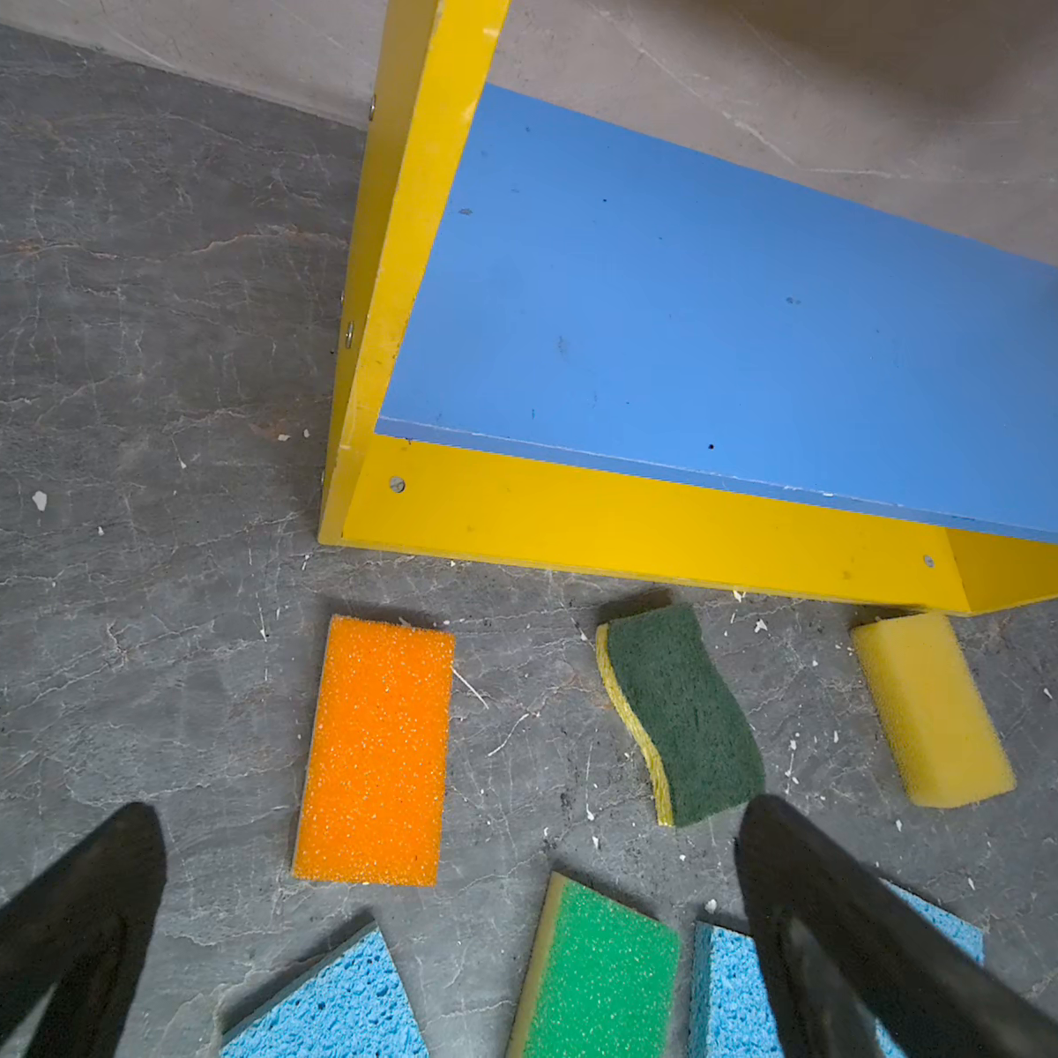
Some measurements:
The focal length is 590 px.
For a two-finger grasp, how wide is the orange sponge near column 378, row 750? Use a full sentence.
Width-wise, the orange sponge near column 378, row 750 comes in at 6.8 centimeters.

